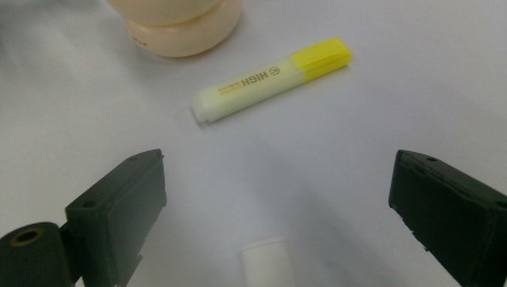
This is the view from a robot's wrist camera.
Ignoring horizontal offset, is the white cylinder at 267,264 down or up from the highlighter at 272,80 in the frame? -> Down.
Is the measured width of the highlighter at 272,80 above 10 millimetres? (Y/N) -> Y.
